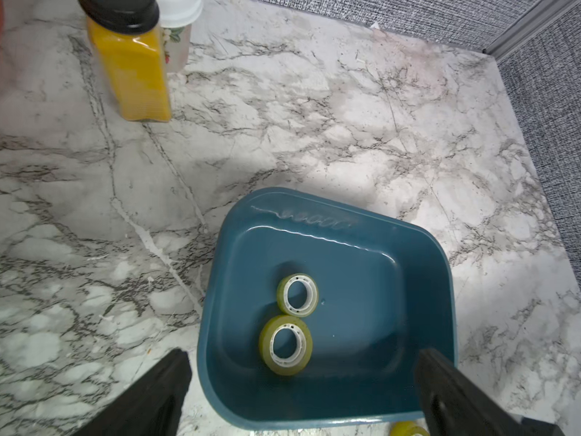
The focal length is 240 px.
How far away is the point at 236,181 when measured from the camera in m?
0.256

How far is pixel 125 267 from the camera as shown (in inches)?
8.07

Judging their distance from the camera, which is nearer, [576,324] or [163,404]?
[163,404]

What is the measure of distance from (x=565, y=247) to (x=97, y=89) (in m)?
0.852

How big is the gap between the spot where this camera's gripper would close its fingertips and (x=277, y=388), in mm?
144

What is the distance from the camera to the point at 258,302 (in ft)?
0.764

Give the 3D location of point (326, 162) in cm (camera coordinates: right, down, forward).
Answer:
(4.6, -6.4, 30.4)

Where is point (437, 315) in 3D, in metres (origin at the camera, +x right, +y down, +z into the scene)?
(0.158, 0.098, 0.256)

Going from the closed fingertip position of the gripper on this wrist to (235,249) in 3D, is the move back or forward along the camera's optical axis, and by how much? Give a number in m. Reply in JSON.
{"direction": "forward", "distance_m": 0.140}

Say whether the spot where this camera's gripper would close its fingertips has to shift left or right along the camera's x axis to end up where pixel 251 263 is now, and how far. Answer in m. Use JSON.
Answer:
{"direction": "left", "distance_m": 0.040}

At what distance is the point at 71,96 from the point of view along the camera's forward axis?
0.219 meters

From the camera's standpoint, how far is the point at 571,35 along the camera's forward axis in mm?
470

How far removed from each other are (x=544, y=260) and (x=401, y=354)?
0.395 m

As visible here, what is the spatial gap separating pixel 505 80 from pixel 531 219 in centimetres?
32.8

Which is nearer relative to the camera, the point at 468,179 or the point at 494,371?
the point at 494,371

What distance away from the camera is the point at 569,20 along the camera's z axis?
46.9cm

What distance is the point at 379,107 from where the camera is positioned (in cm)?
36.3

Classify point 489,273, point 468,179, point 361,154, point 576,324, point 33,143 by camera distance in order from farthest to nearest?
point 576,324 → point 468,179 → point 489,273 → point 361,154 → point 33,143

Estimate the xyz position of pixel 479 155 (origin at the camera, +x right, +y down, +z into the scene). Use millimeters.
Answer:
(345, -106, 435)

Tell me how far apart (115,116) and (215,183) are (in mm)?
102

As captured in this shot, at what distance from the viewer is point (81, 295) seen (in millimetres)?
191

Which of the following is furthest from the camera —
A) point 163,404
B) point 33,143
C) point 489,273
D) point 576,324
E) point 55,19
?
point 576,324

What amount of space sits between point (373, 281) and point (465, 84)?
0.437m

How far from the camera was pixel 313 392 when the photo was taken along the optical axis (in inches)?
8.43

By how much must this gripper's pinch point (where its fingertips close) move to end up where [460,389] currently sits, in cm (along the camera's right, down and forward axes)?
(4.6, -0.6, -2.6)

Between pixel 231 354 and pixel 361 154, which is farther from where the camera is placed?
pixel 361 154

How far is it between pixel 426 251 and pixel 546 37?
0.601 m
